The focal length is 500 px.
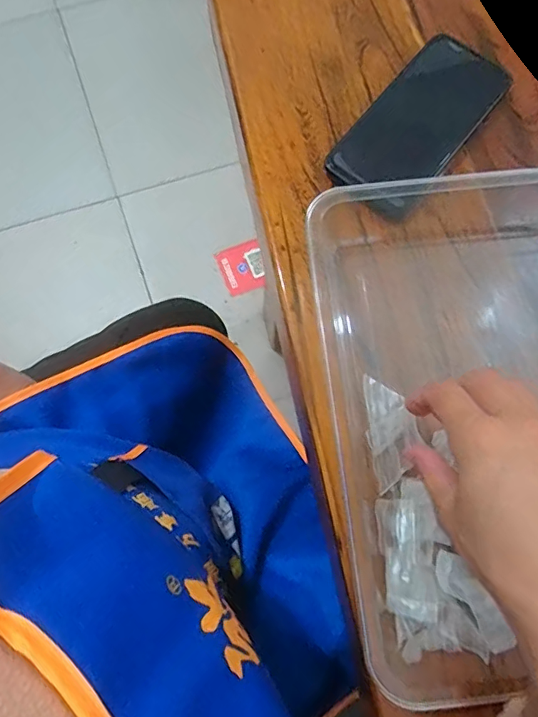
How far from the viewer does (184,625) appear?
0.23 metres

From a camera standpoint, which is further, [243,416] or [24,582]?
[243,416]

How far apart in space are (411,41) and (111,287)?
95.0 cm

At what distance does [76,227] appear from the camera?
123.0cm

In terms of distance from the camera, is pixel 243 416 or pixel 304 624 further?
pixel 243 416

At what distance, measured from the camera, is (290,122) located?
413 millimetres

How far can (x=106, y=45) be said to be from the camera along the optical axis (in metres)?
1.59

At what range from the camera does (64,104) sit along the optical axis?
1625 millimetres

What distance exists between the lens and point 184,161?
1888mm

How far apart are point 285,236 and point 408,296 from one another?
10.5 centimetres

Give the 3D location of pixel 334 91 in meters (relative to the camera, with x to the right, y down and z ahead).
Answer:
(0.056, -0.227, 0.422)

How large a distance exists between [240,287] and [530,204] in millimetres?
868

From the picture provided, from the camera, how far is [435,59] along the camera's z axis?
414mm

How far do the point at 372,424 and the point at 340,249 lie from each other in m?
0.13

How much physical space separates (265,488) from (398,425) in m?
0.28

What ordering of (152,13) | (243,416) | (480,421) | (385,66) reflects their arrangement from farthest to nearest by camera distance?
1. (152,13)
2. (243,416)
3. (385,66)
4. (480,421)

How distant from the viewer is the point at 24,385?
0.48 meters

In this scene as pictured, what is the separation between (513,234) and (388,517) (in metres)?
0.23

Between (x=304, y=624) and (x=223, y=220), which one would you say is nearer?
(x=304, y=624)

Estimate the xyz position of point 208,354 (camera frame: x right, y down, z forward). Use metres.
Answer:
(-0.076, -0.005, 0.624)

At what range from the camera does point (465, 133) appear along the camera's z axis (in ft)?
1.32

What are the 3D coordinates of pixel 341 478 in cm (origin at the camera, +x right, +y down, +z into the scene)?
(5.0, 8.4, 34.6)

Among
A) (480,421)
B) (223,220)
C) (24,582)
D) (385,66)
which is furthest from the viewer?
(223,220)
